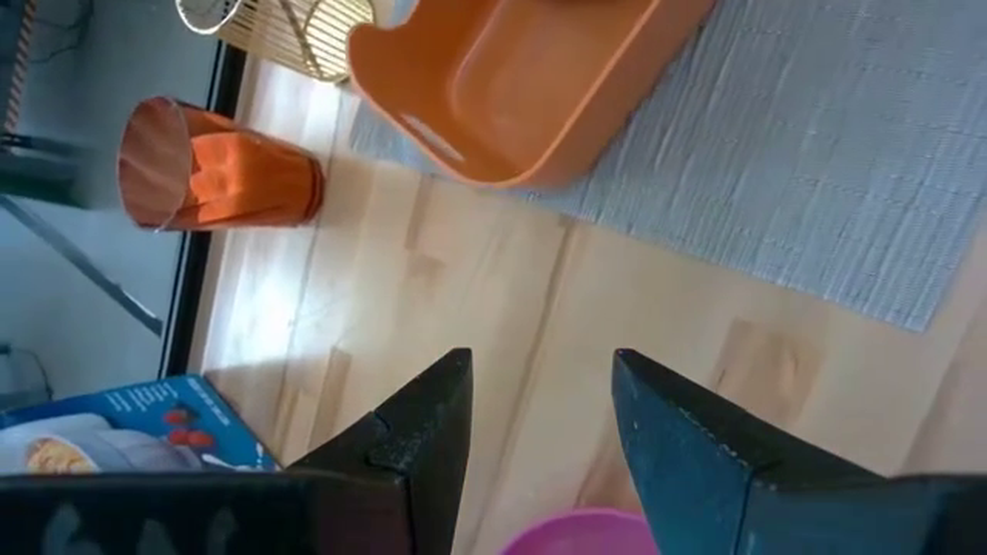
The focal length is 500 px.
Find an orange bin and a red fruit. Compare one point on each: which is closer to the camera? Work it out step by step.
Orange bin: pixel (210, 176), depth ≈ 32.2 cm
Red fruit: pixel (201, 440), depth ≈ 41.7 cm
Compare the depths: 32.2 < 41.7
Closer: orange bin
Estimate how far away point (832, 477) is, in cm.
5.6
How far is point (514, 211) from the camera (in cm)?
31.6
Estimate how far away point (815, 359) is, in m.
0.24
